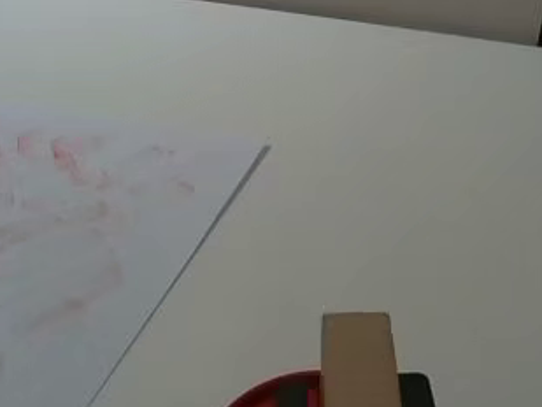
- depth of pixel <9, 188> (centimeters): 30
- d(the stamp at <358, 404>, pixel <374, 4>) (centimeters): 33
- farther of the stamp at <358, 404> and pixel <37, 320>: pixel <37, 320>
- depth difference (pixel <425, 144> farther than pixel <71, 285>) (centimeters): 7
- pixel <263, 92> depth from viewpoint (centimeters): 37
